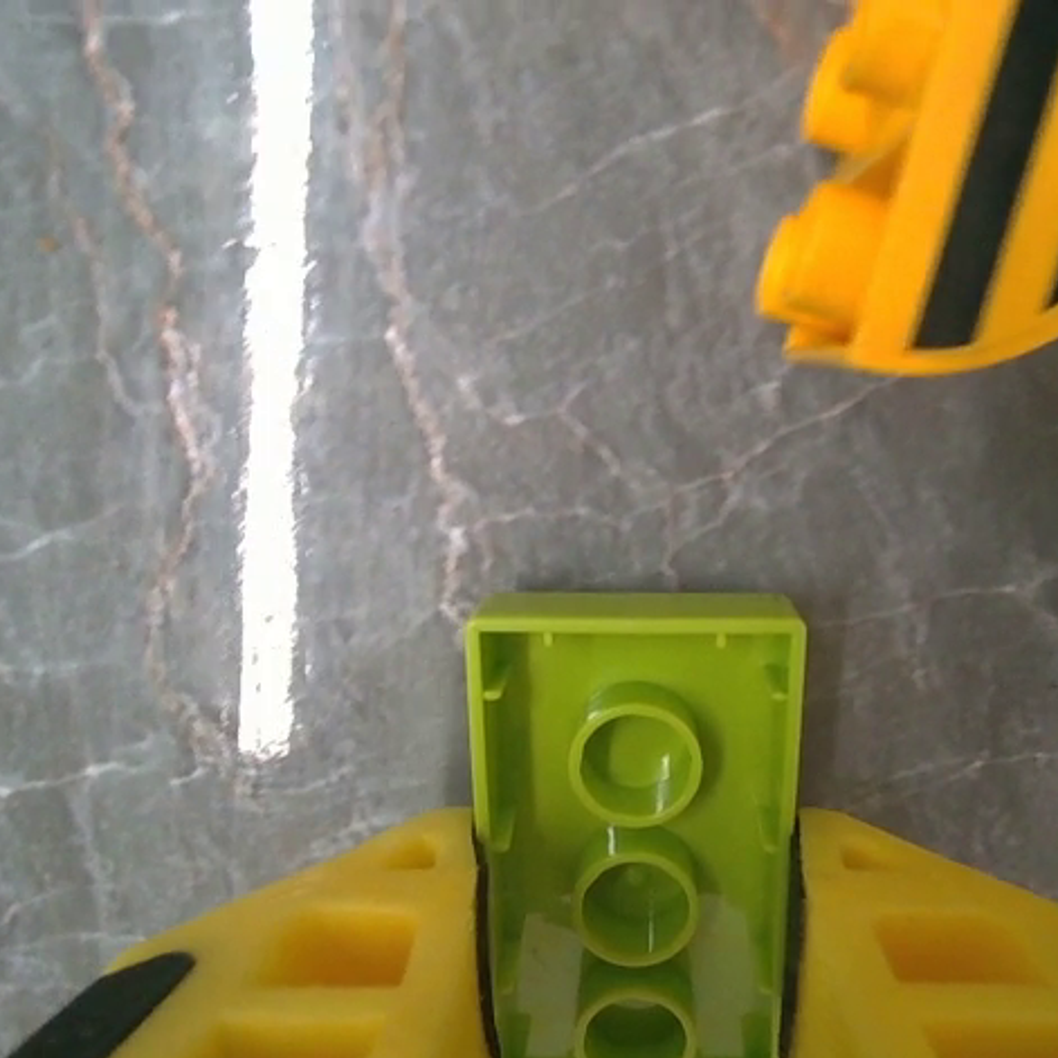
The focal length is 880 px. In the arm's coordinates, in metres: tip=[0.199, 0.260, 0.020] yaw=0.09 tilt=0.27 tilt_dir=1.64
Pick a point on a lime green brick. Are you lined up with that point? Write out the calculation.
Lime green brick: pixel (639, 753)
Going straight down, the gripper lands at: (650, 861)
Gap right in the image ≈ -0.001 m
Gap up in the image ≈ 0.014 m
Image right, in the arm's axes = (cos(yaw), sin(yaw)) = (cos(0.09), sin(0.09)) = (0.996, 0.090)
Image up, in the arm's axes = (-sin(yaw), cos(yaw)) = (-0.090, 0.996)
Move = gap right × image right + gap up × image up = -0.001 × (0.996, 0.090) + 0.014 × (-0.090, 0.996) = (-0.002, 0.014) m
Goal = tip + move = (0.199, 0.260) + (-0.002, 0.014) = (0.197, 0.274) m
Distance to move = √((-0.002)² + 0.014²) = 0.014 m
Lined up (within 0.02 m)? 0.014 < 0.02, so yes
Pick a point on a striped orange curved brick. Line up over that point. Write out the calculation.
Striped orange curved brick: pixel (1018, 158)
Going straight down, the gripper lands at: (650, 861)
Gap right in the image ≈ 0.024 m
Gap up in the image ≈ 0.065 m
Image right, in the arm's axes = (cos(yaw), sin(yaw)) = (cos(0.09), sin(0.09)) = (0.996, 0.090)
Image up, in the arm's axes = (-sin(yaw), cos(yaw)) = (-0.090, 0.996)
Move = gap right × image right + gap up × image up = 0.024 × (0.996, 0.090) + 0.065 × (-0.090, 0.996) = (0.018, 0.067) m
Goal = tip + move = (0.199, 0.260) + (0.018, 0.067) = (0.217, 0.327) m
Distance to move = √(0.018² + 0.067²) = 0.069 m
Lined up to begin with (within 0.02 m)? 0.069 ≥ 0.02, so no
